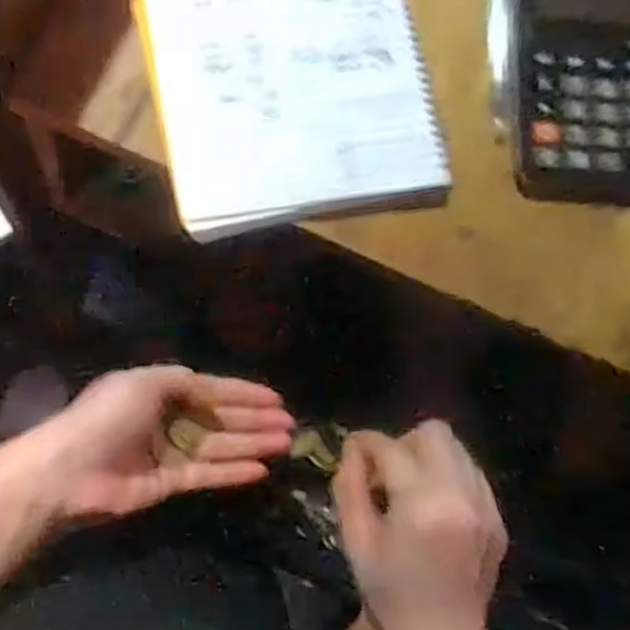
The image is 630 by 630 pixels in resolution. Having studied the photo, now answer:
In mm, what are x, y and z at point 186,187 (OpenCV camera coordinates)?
(-68, -68, 345)

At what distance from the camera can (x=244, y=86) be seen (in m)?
0.362

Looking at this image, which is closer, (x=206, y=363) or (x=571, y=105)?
(x=571, y=105)

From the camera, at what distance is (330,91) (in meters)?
0.372

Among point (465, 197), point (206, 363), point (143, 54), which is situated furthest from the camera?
point (206, 363)

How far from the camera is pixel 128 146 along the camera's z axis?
1.144ft

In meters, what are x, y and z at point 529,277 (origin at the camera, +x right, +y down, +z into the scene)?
(0.115, -0.023, 0.401)

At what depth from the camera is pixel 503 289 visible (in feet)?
1.315

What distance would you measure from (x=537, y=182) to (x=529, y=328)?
8.4 centimetres

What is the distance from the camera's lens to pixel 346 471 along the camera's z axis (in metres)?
0.395

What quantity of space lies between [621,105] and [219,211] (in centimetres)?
23.9

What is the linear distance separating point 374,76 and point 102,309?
312 millimetres

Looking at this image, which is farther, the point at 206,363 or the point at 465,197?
the point at 206,363

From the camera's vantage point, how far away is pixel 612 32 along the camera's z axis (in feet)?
1.359

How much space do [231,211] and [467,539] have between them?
0.200 metres

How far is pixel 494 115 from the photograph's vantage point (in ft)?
1.345

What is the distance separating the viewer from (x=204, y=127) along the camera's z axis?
355 millimetres

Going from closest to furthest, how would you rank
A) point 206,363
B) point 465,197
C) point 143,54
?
point 143,54 < point 465,197 < point 206,363

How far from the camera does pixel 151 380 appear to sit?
1.213 feet

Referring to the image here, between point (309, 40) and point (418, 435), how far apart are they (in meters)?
0.224

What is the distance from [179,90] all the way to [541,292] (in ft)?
0.750

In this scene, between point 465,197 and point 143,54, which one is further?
point 465,197

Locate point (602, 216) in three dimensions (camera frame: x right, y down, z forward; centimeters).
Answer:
(15.8, -5.8, 41.3)
